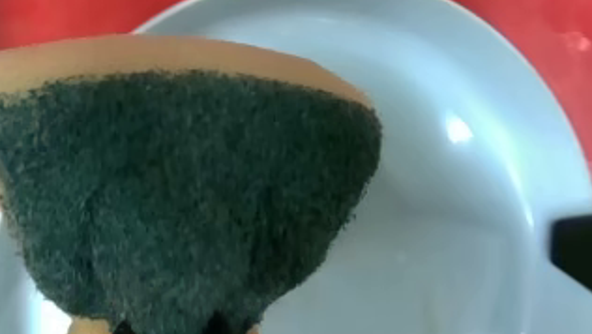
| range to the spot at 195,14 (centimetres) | 15.9 |
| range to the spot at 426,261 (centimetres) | 20.7 |
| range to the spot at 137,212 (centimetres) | 8.2 |
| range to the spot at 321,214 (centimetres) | 9.2 |
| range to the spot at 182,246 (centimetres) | 8.4 |
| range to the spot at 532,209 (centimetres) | 21.7 |
